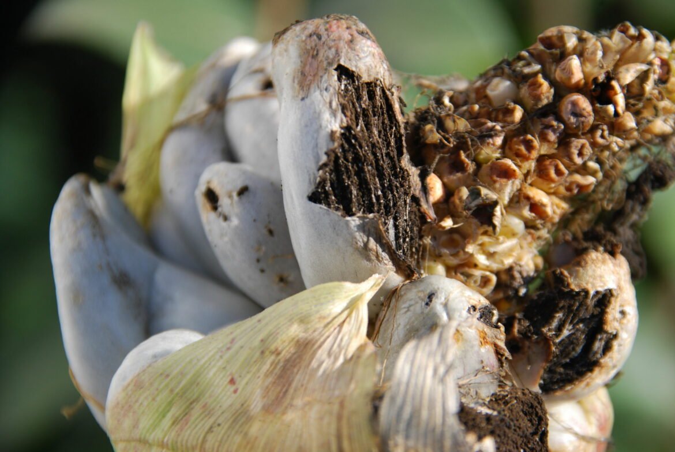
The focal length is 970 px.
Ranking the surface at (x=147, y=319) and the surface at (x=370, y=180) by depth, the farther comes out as the surface at (x=147, y=319).
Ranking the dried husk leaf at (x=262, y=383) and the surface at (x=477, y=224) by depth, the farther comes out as the surface at (x=477, y=224).
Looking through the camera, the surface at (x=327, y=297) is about eight inches away.
